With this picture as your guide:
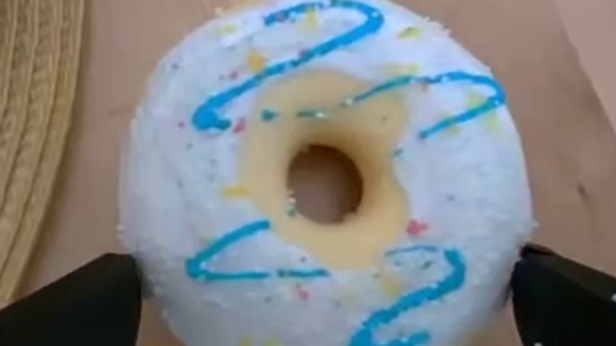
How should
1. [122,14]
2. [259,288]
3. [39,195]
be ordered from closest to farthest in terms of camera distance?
[259,288] < [39,195] < [122,14]

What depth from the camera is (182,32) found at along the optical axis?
0.14 meters

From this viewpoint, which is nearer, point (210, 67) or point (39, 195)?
point (210, 67)

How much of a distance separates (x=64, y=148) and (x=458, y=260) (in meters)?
0.09

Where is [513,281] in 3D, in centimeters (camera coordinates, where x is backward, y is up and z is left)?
(-10.8, -2.0, -3.8)

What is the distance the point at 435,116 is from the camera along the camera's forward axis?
0.10 metres

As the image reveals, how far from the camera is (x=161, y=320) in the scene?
12.2cm

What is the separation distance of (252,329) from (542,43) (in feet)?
0.37

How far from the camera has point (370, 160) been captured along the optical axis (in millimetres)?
103

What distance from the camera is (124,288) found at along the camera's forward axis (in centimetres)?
9.1

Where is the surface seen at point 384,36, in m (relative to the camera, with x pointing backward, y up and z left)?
(-0.103, 0.025, -0.013)

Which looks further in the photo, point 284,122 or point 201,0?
point 201,0

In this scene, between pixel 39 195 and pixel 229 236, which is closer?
pixel 229 236

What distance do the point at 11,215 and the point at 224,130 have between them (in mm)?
57

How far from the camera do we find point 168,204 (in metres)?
0.10

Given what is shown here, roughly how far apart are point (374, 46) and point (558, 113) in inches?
2.86

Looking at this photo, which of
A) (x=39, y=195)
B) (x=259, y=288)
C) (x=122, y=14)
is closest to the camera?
(x=259, y=288)

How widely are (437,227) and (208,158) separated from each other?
4.1 centimetres

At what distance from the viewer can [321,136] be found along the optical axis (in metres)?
0.10

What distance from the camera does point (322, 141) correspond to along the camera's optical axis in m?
0.11

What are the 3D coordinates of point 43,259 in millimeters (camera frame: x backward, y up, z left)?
(-121, -19, 58)

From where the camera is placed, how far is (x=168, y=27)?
143mm

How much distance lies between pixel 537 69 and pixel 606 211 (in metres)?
0.04
